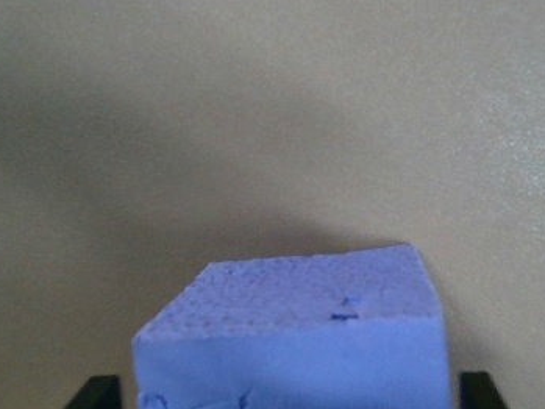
the purple block at (294, 408) depth value (cm)	11.3
side offset the purple block at (294, 408) (cm; positive means right)	0.3
